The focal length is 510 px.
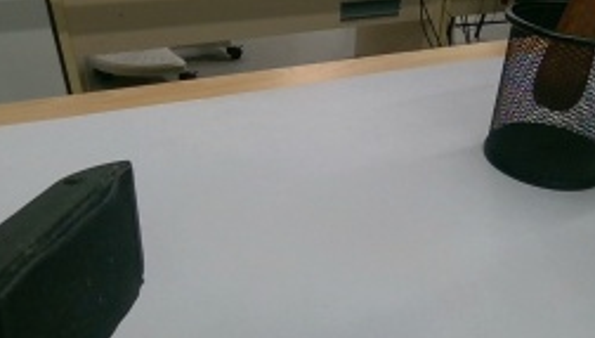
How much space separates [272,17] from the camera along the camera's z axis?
1512 millimetres

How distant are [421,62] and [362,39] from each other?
4.984 ft

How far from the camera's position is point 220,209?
29.8 centimetres

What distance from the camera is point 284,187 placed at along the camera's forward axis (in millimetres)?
316

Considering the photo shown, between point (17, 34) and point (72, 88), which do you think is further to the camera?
point (72, 88)

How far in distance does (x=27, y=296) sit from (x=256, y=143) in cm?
30.2

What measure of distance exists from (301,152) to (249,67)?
1813mm

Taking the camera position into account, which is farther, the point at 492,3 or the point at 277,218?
the point at 492,3

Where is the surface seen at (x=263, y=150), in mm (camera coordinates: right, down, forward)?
(-23, -13, 356)

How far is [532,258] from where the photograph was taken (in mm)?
259

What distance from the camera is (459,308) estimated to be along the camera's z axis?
0.232 metres

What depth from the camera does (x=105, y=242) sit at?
83 mm

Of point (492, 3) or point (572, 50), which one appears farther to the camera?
point (492, 3)

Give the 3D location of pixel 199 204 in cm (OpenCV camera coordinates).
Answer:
(-5.6, 2.0, 30.2)

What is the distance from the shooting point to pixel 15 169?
0.336 meters

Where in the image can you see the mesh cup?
(570,102)

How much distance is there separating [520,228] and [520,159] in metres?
0.058

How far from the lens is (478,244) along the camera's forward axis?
0.881ft
